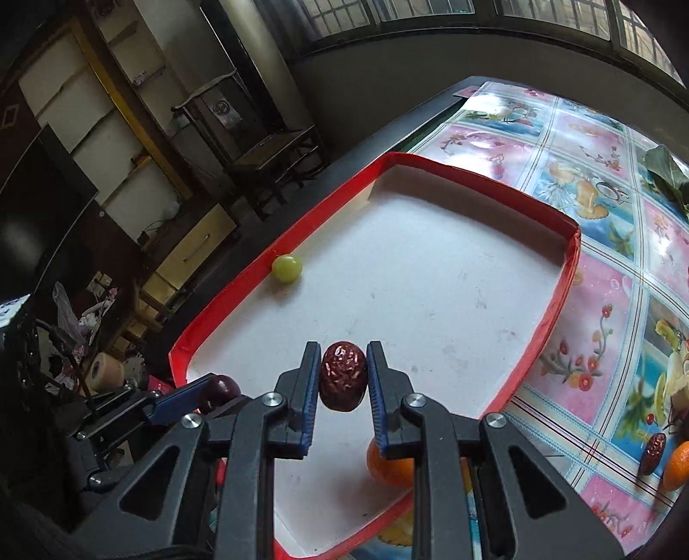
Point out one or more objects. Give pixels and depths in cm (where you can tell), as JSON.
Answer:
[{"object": "wrinkled red date", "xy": [343, 376], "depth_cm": 10.4}, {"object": "fruit-print cloth", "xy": [603, 172]}, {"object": "green grape", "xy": [287, 268], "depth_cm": 21.6}, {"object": "orange", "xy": [676, 468]}]

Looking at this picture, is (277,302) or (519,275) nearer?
(519,275)

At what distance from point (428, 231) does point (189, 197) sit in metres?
1.902

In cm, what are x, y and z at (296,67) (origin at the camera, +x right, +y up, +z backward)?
(-31.0, 148.9, -135.3)

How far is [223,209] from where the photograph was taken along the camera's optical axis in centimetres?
147.7

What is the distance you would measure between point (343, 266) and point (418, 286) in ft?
0.216

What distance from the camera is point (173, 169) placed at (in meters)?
1.406

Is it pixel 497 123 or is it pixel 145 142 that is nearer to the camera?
pixel 497 123

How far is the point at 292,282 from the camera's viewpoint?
0.746 ft

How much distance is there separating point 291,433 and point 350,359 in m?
0.046

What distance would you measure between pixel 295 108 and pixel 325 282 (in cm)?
176.6

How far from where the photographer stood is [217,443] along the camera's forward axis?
63 millimetres

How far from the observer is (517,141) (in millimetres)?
247

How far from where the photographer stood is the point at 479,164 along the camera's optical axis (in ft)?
0.798

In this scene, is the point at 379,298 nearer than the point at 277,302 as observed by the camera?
Yes

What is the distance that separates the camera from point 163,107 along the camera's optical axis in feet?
3.646

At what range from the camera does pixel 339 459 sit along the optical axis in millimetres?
134

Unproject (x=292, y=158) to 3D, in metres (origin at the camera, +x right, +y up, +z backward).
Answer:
(-0.256, 0.651, -1.255)
